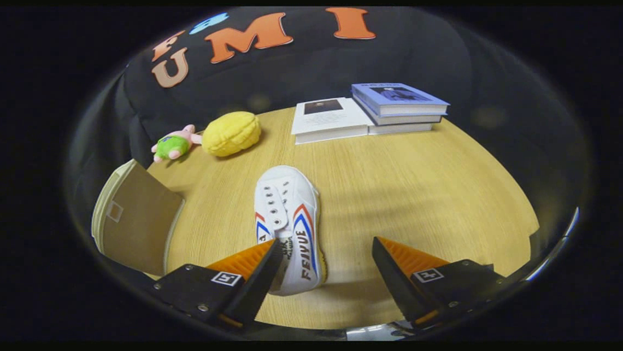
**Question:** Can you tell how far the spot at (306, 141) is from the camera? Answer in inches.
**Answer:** 15.8 in

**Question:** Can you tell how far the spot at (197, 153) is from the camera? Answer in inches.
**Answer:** 19.5 in

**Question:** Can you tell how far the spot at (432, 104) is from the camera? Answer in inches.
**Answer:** 11.3 in

